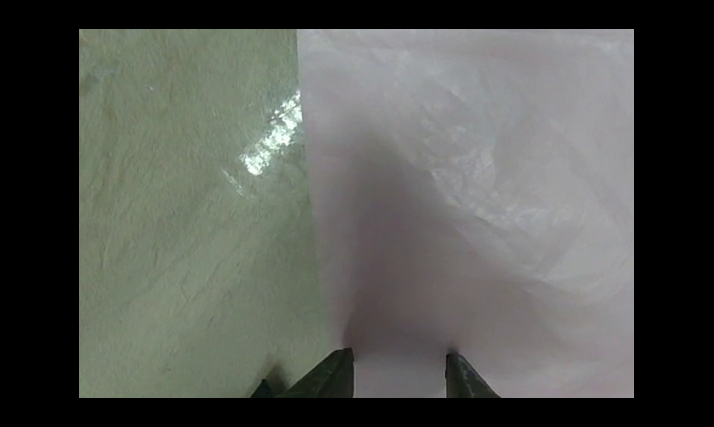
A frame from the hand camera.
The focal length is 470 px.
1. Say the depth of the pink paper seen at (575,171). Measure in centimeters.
About 13.8 centimetres.
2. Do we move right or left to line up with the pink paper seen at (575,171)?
Right.
